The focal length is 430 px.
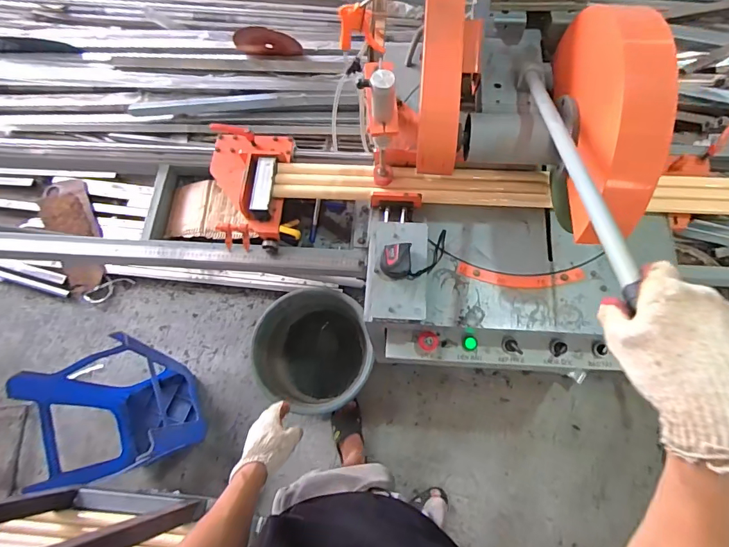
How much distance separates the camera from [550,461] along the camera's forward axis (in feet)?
4.639

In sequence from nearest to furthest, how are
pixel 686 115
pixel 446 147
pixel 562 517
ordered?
pixel 446 147, pixel 562 517, pixel 686 115

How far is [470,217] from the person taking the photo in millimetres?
915

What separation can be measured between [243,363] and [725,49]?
2.178 m

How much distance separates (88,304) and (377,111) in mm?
1537

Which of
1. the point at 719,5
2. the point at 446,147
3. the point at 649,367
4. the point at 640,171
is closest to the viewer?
the point at 649,367

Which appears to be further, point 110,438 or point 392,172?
point 110,438

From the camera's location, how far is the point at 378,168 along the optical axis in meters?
0.894

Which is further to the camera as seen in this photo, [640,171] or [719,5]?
[719,5]

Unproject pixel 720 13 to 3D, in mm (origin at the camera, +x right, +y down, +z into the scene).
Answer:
(1514, -1105, 1761)

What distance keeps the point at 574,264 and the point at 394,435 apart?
89.9 centimetres

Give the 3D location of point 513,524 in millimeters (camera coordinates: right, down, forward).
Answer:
(477, 803, 1371)

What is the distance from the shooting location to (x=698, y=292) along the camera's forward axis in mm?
302

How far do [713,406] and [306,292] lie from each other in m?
1.373

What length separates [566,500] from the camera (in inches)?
53.75

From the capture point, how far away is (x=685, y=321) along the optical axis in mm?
288

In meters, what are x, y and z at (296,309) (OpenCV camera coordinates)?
(-0.243, 0.129, 1.556)

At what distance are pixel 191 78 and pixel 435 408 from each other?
1717 millimetres

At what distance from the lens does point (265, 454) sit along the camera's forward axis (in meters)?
0.661

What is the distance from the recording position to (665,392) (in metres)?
0.274

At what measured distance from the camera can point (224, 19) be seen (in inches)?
76.28

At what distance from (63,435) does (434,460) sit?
127.7cm

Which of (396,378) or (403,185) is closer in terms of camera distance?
(403,185)
